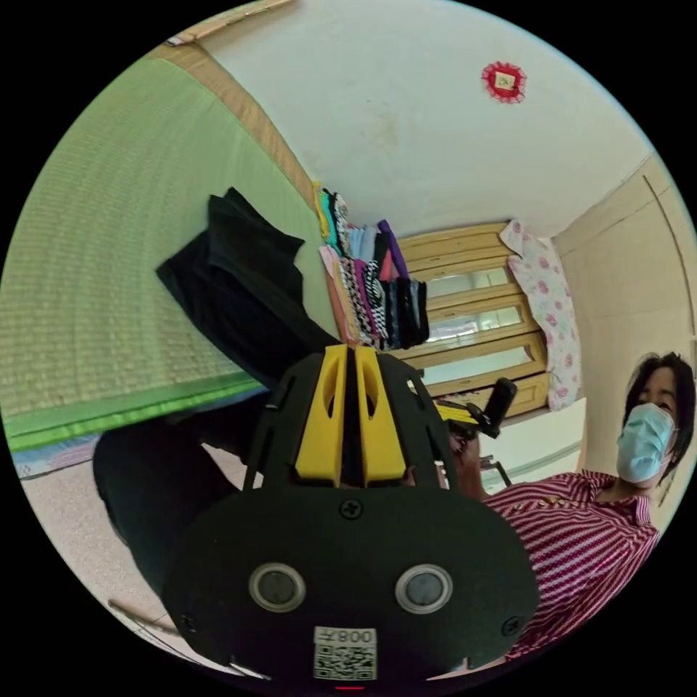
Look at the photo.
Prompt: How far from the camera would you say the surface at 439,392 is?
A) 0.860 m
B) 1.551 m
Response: B

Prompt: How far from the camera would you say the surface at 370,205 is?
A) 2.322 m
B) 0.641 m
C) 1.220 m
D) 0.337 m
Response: C

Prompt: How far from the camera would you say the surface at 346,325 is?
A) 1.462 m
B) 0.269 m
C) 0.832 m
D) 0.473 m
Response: C

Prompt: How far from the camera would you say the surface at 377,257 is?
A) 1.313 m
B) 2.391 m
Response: A

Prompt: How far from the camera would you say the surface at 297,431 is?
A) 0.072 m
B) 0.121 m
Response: A

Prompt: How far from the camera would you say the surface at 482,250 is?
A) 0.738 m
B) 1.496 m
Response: B

